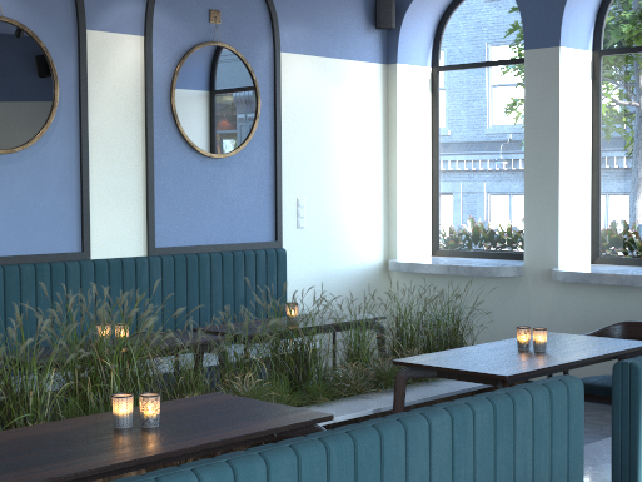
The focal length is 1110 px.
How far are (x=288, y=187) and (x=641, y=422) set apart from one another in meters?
4.92

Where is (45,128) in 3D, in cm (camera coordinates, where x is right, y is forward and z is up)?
(-177, 716, 72)

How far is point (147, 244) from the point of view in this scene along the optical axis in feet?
25.6

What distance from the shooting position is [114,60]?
24.8ft

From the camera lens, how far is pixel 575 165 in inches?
339

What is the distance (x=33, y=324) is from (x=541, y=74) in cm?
422

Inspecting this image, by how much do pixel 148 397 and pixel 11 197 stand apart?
3.39 metres

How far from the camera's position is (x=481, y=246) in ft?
31.5

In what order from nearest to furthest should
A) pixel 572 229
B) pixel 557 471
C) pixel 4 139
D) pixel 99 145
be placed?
pixel 557 471 → pixel 4 139 → pixel 99 145 → pixel 572 229

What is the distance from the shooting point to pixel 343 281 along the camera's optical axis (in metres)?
9.27

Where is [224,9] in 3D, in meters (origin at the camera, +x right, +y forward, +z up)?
(-0.71, 8.25, 1.72)

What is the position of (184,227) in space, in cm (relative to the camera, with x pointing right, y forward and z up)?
(-99, 804, 10)

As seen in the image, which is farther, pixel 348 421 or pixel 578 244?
pixel 578 244

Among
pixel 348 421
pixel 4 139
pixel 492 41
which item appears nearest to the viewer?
pixel 348 421

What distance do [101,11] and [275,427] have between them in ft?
14.1

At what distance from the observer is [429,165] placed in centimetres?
989

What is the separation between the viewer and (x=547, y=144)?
8.51 meters

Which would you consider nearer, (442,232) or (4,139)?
(4,139)

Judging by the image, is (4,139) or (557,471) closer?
(557,471)

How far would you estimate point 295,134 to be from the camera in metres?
8.82

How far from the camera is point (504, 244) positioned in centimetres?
942

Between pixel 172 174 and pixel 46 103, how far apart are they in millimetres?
1118

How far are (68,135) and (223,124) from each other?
1.34m
